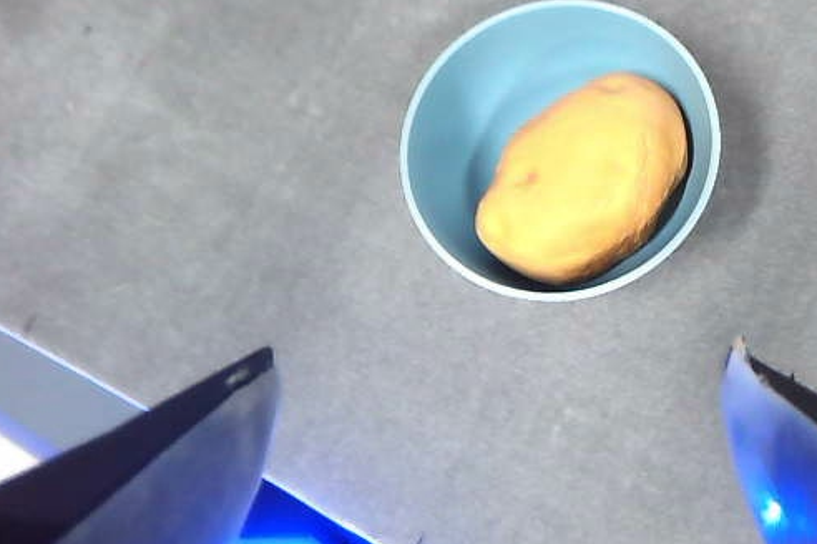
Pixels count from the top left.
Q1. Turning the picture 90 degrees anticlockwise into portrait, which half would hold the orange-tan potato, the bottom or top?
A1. top

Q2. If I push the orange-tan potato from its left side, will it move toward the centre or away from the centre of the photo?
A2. away from the centre

